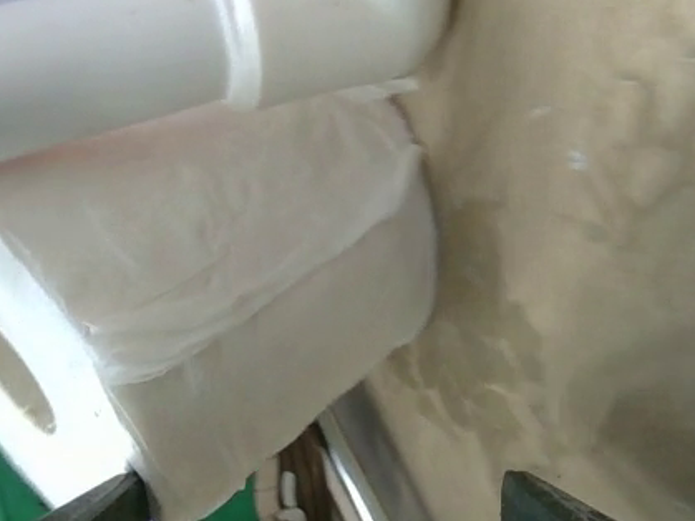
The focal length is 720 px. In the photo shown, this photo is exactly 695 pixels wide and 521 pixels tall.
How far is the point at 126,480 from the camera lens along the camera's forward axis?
0.13 meters

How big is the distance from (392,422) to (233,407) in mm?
134

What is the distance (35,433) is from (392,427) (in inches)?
5.39

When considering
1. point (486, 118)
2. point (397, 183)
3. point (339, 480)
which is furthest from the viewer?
point (339, 480)

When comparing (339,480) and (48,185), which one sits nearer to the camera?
(48,185)

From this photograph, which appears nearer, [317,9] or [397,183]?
[317,9]

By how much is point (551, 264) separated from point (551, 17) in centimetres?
4.9

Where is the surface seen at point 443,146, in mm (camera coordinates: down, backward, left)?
(-27, -175, -23)

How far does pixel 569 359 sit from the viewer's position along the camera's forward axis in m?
0.15

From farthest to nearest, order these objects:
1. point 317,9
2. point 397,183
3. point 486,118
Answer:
point 397,183 → point 486,118 → point 317,9

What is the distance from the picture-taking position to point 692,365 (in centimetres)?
12.2

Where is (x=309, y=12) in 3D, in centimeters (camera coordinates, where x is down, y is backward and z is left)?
(-4.3, -12.9, 0.7)

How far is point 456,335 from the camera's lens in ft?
0.65

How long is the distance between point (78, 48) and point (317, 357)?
82 mm

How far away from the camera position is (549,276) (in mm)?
152

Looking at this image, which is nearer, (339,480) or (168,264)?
(168,264)

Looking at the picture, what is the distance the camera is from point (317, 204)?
163 millimetres

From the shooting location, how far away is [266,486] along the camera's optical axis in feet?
0.80

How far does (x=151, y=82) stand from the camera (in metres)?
0.12

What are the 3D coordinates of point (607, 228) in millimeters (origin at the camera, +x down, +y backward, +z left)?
(-6, -132, -47)

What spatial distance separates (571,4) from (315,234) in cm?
6.9

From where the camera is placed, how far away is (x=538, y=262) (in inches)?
6.08
